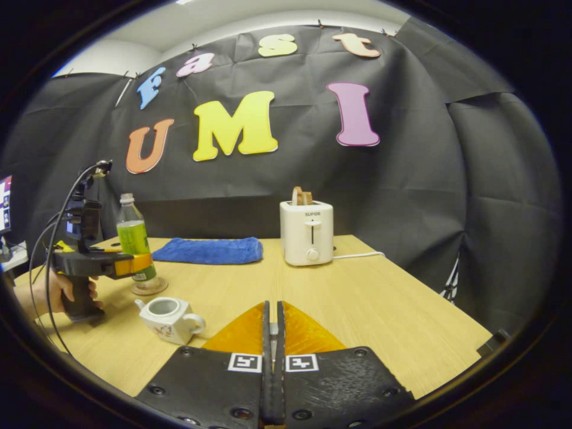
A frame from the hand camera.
Estimate how far from the lens point (164,260) is. 17.8 in
What depth would a depth sensor at the camera report for point (365,187)? 24.7 in
Could you tell me how far apart point (275,227) and the open teapot at (168,318) really are? 21.6 in
